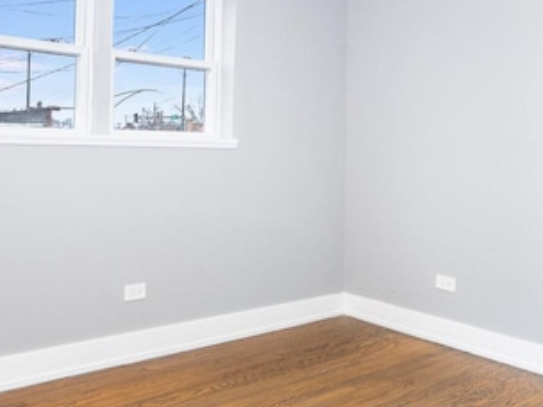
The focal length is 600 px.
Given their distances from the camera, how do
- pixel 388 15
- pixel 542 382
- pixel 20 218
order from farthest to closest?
pixel 388 15
pixel 542 382
pixel 20 218

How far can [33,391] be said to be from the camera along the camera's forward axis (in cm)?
294

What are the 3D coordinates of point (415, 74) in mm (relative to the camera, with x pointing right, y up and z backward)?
(963, 888, -4098)

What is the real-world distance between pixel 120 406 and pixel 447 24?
3006 millimetres

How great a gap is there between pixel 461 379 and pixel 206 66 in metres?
2.34

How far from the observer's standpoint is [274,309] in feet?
13.6

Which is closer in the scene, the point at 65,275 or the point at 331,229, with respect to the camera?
the point at 65,275

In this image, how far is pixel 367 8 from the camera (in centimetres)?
432

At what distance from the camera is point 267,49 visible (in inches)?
155

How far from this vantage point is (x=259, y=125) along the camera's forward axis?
395 centimetres

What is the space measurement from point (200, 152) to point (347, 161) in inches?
51.8

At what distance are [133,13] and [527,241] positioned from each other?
2.66 m

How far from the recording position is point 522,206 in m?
3.65

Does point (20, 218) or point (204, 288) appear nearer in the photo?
point (20, 218)

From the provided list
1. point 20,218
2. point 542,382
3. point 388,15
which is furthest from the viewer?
point 388,15

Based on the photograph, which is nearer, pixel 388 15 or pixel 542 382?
pixel 542 382

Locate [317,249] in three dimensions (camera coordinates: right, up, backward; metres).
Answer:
(0.31, -0.31, -4.40)

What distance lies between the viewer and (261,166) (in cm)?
399

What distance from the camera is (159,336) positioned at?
3.54 meters

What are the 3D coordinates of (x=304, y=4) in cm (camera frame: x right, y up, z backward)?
(23, 141, -413)

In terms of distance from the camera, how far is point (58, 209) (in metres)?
3.06

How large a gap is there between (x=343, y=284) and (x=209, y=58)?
1.97 metres

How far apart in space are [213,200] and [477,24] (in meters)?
1.98
